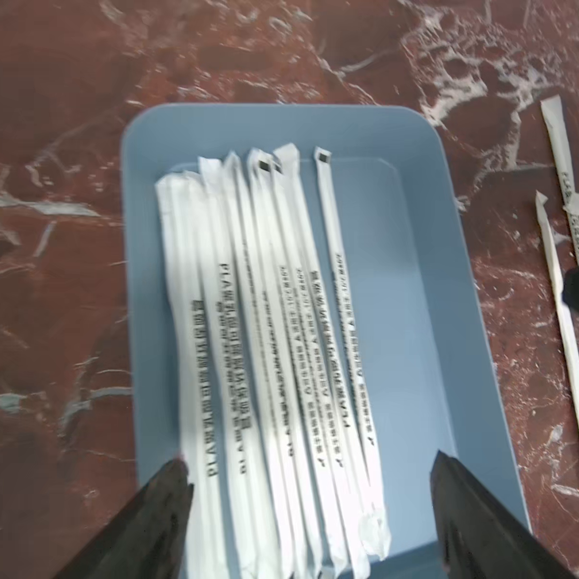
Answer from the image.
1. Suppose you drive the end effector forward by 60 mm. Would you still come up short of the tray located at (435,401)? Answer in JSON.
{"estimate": true}
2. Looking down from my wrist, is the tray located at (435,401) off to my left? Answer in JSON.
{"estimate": false}
